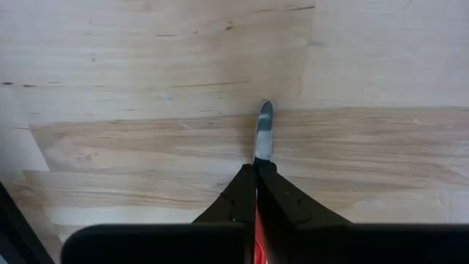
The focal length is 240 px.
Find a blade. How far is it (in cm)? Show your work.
Pixel: (262, 143)
Endpoints: (262, 159), (267, 100)
Apparent size = √((267 − 262)² + (159 − 100)²) = 59 px
Actual size ≈ 2.7 cm
Depth = focal length × actual size / apparent size = 240 × 2.7 / 59 = 11.0 cm
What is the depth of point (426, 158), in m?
0.112
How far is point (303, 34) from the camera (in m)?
0.084
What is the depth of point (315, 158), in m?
0.115
